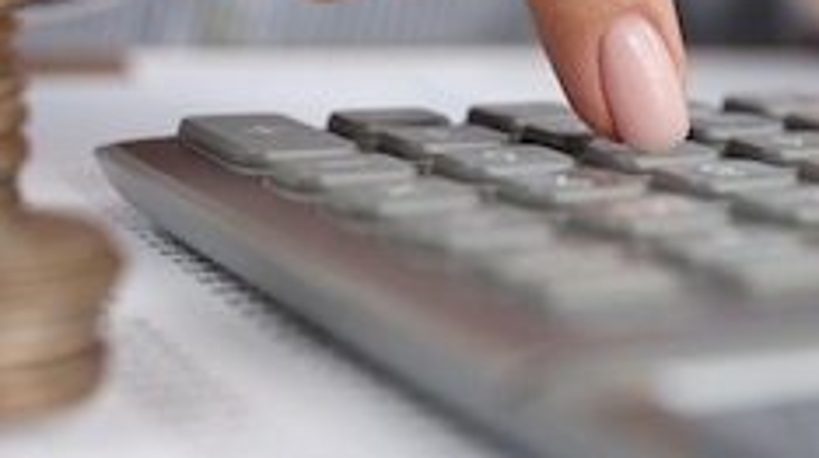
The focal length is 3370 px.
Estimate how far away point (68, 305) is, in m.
0.267
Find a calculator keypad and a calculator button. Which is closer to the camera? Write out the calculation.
Calculator keypad: at (729, 208), depth ≈ 31.6 cm
Calculator button: at (260, 138), depth ≈ 34.8 cm
Compare the depths: 31.6 < 34.8
Answer: calculator keypad
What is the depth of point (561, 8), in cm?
37.6
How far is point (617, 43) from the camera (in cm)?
36.8
